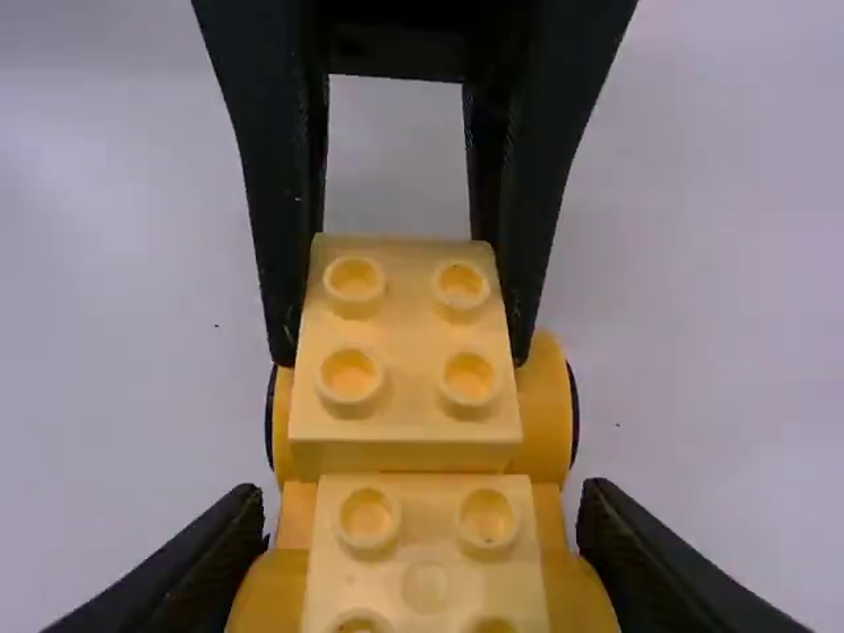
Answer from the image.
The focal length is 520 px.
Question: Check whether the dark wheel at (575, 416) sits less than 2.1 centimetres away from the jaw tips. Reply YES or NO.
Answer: NO.

